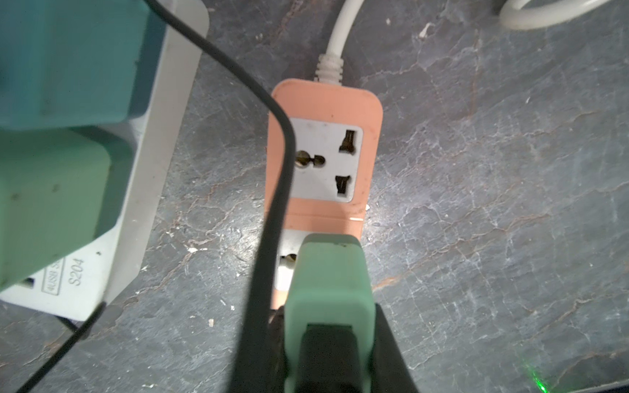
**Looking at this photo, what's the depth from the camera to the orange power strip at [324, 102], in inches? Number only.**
4.1

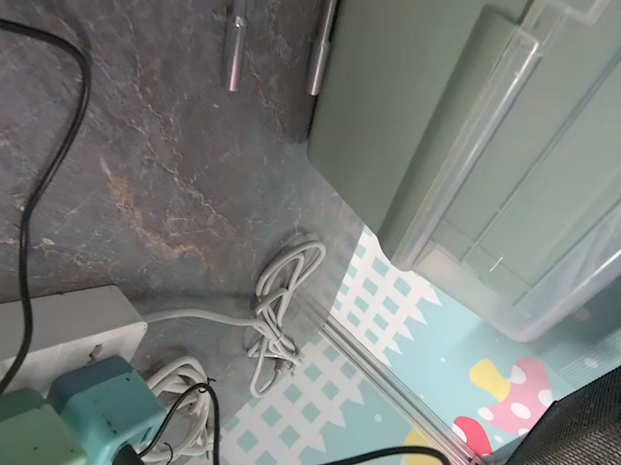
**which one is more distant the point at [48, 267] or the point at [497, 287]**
point at [497, 287]

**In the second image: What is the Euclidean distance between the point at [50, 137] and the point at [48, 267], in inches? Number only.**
2.7

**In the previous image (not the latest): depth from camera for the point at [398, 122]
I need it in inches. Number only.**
5.2

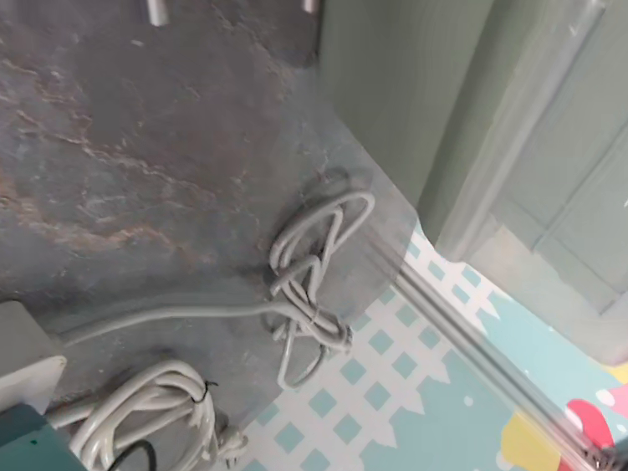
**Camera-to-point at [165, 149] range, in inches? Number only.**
10.9

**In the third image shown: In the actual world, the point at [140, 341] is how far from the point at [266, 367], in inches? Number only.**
10.7

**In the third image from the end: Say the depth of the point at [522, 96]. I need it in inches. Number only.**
5.1

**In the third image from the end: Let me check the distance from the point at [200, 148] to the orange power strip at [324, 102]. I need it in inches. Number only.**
2.9

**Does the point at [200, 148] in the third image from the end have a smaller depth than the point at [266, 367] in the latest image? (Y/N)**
Y

